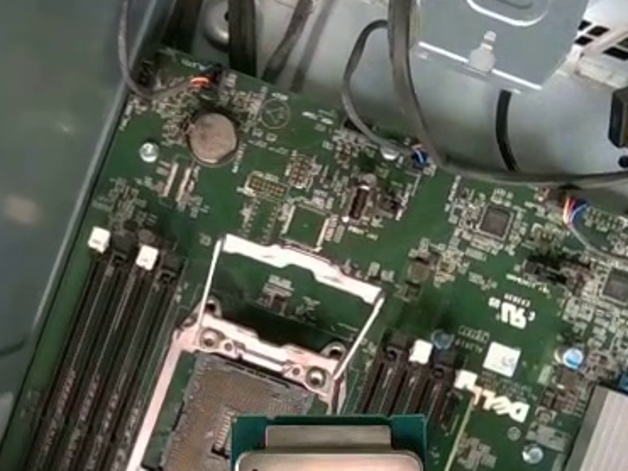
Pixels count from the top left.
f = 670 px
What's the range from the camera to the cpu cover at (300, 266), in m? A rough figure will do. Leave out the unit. 0.28
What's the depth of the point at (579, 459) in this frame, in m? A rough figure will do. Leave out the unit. 0.28
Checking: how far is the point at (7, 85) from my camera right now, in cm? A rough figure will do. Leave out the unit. 18
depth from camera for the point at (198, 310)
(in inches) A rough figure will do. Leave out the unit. 11
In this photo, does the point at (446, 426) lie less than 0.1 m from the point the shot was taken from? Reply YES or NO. NO
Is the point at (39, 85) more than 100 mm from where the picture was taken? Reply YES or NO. YES
